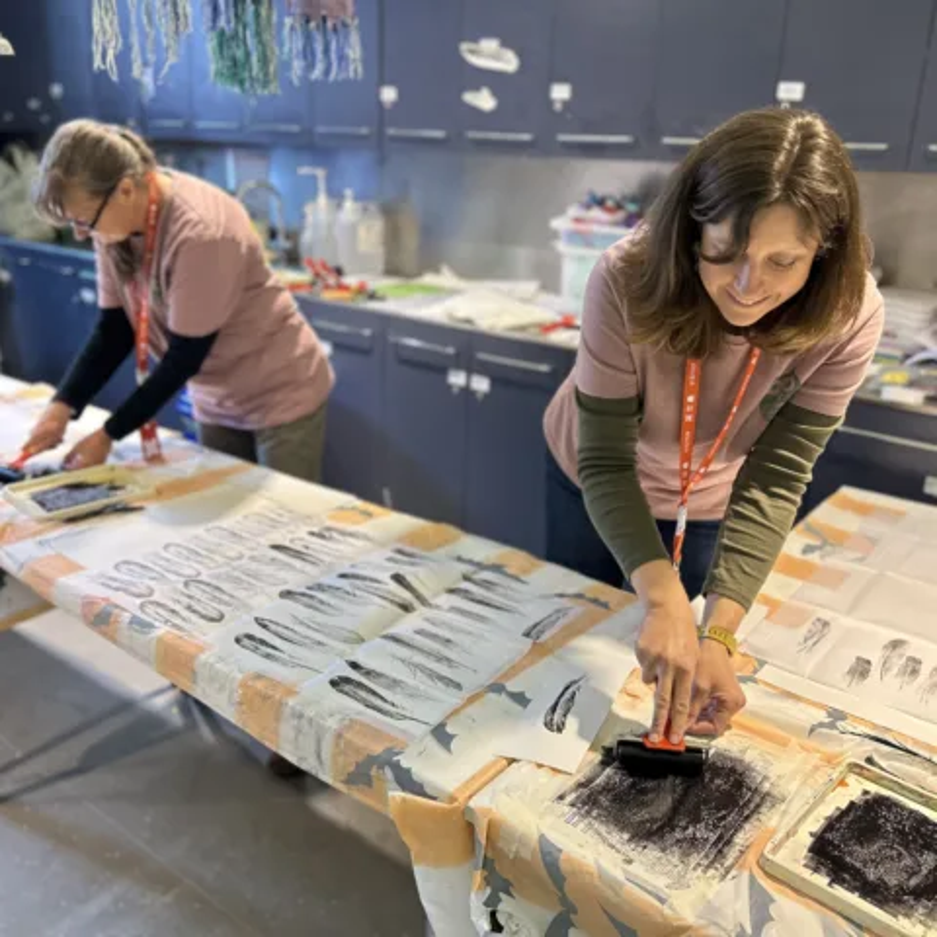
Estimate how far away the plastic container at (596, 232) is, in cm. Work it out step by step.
Endpoints: (550, 222), (630, 232)
Actual size ~ 24.2 cm
Size in pixels = sqrt((630 - 550)**2 + (232 - 222)**2) = 81 px
Focal length ~ 920 px
Depth = focal length * actual size / size in pixels = 920 * 24.2 / 81 = 274.9 cm
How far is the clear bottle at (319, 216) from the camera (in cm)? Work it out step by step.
Endpoints: (316, 166), (319, 261)
Actual size ~ 34.7 cm
Size in pixels = sqrt((319 - 316)**2 + (261 - 166)**2) = 95 px
Depth = focal length * actual size / size in pixels = 920 * 34.7 / 95 = 336.0 cm
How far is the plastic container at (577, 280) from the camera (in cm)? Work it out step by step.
Endpoints: (587, 247), (565, 309)
Actual size ~ 20.3 cm
Size in pixels = sqrt((587 - 565)**2 + (309 - 247)**2) = 66 px
Depth = focal length * actual size / size in pixels = 920 * 20.3 / 66 = 283.0 cm
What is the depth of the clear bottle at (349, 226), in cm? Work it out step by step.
Endpoints: (348, 188), (348, 275)
Actual size ~ 31.0 cm
Size in pixels = 275 - 188 = 87 px
Depth = focal length * actual size / size in pixels = 920 * 31.0 / 87 = 327.8 cm
